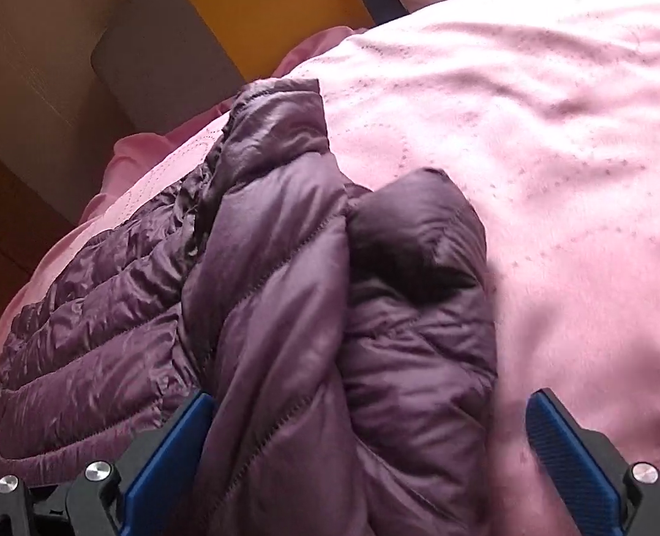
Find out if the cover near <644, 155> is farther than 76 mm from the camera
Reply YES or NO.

YES

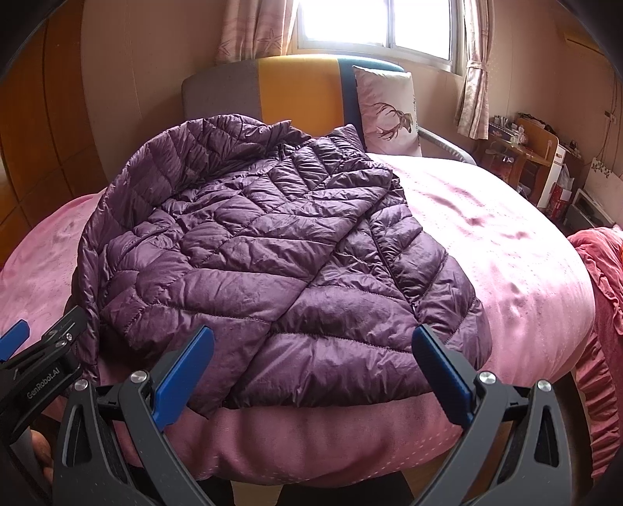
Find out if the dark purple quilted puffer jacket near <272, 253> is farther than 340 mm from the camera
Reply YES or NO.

NO

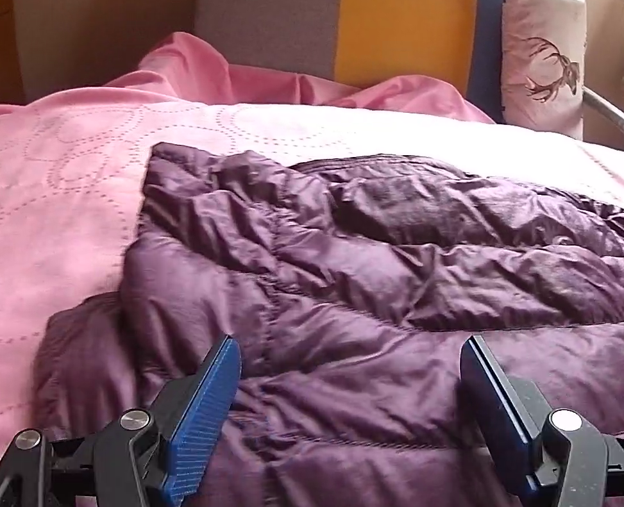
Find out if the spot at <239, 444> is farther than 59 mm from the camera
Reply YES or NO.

YES

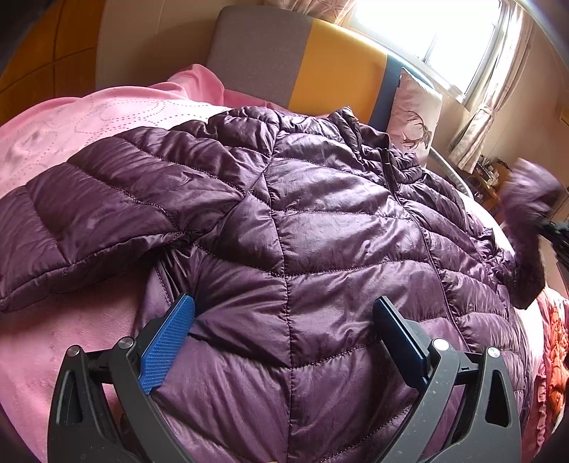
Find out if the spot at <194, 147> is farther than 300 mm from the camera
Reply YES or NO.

NO

